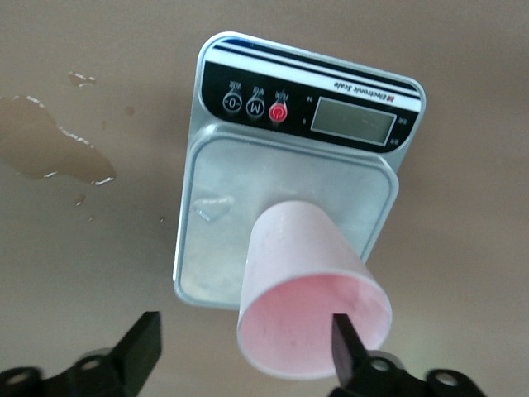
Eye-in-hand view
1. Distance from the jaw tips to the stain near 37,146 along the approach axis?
70 millimeters in the pointing direction.
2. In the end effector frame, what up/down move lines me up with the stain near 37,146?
About 96 millimeters up.
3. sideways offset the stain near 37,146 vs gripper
Maybe 153 millimeters left.
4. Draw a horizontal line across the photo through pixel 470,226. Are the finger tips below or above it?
The finger tips appear below pixel 470,226 in the photo.
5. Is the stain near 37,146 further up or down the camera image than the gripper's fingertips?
In the camera image, the stain near 37,146 appears further up.
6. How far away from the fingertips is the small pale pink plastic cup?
40 millimeters in a straight line.
